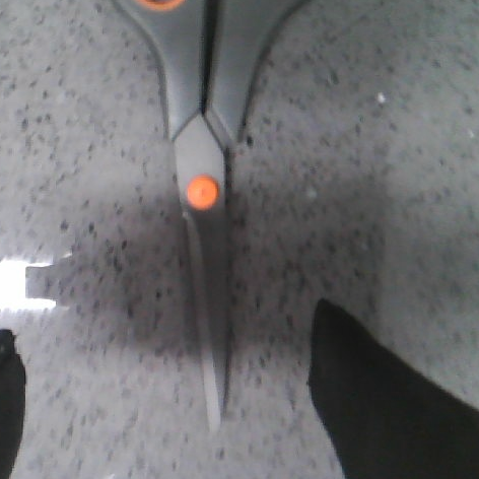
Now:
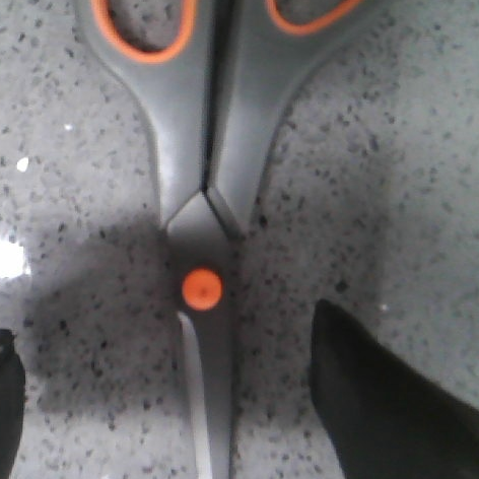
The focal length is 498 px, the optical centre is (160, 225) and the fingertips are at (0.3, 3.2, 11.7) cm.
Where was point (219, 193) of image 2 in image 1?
[214, 114]
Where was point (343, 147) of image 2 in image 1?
[311, 80]
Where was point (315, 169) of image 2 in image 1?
[289, 98]
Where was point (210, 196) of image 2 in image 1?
[208, 117]
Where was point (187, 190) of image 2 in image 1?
[189, 110]
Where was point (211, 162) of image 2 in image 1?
[208, 89]
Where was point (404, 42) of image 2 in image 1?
out of view
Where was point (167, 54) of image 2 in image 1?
[173, 3]
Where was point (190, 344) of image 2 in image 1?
[193, 239]
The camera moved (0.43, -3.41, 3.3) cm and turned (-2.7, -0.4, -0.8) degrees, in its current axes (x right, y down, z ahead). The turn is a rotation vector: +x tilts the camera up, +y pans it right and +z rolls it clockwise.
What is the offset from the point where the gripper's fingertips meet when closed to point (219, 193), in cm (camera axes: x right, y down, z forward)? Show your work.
In image 1: (214, 114)
Lens distortion: small
With the camera's turn undone = (214, 114) rotated by (2.7, 0.4, 0.8) degrees = (220, 90)
Parallax in y = 90 - 193 = -103 px
Pixels from centre = 90 - 225 = -135 px
Depth = (focal length × move down - pixels from centre × move ahead) / parallax = (498 × (-3.41) - (-135) × 3.3) / (-103) = (-1698.18 - (-445.5)) / (-103) = -1252.68 / (-103) = 12.2 cm
Right of the camera = (x - centre x) × depth / focal length = (219 - 160) × 12.2 / 498 = 1.4 cm
Down from the camera = (y - centre y) × depth / focal length = (193 - 225) × 12.2 / 498 = -0.8 cm
From the fingertips = (right, down, depth) - fingertips = (1.4, -0.8, 12.2) - (0.3, 3.2, 11.7) = (1.1, -4.0, 0.5) cm
Is that point where the fingertips would close? no
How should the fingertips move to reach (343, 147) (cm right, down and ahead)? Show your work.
In image 1: (311, 80)
Lens distortion: small
With the camera's turn undone = (311, 80) rotated by (2.7, 0.4, 0.8) degrees = (319, 56)
Parallax in y = 56 - 147 = -91 px
Pixels from centre = 56 - 225 = -169 px
Depth = (focal length × move down - pixels from centre × move ahead) / parallax = (498 × (-3.41) - (-169) × 3.3) / (-91) = (-1698.18 - (-557.7)) / (-91) = -1140.48 / (-91) = 12.5 cm
Right of the camera = (x - centre x) × depth / focal length = (343 - 160) × 12.5 / 498 = 4.6 cm
Down from the camera = (y - centre y) × depth / focal length = (147 - 225) × 12.5 / 498 = -2.0 cm
From the fingertips = (right, down, depth) - fingertips = (4.6, -2.0, 12.5) - (0.3, 3.2, 11.7) = (4.3, -5.2, 0.8) cm
Is that point where the fingertips would close? no
